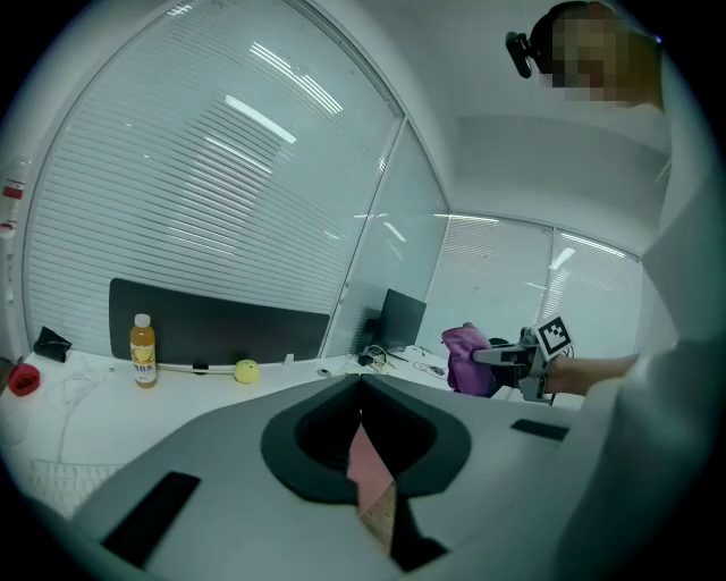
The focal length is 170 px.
- What's the distance to the cloth at pixel 463,354 from the camera position, in centimetres?
- Around 31.0 cm.
- What's the distance to the surface at 473,222 from the camera position, in centimetres?
- Around 166.5 cm.
- What's the distance to the surface at 318,351 from the camera position, in centimetres?
- Around 79.7 cm.
- What's the distance to the surface at 388,322 from the camera position, in centimetres?
- Around 98.2 cm.
- What's the distance to the surface at 330,286 from the camera position, in centimetres?
- Around 79.9 cm.
- What's the distance to the surface at 455,143 from the camera position, in centimetres?
- Around 155.6 cm.
- Quick check: how far is the surface at 330,286 from the cloth at pixel 463,354, in centimetres?
- Around 62.1 cm.
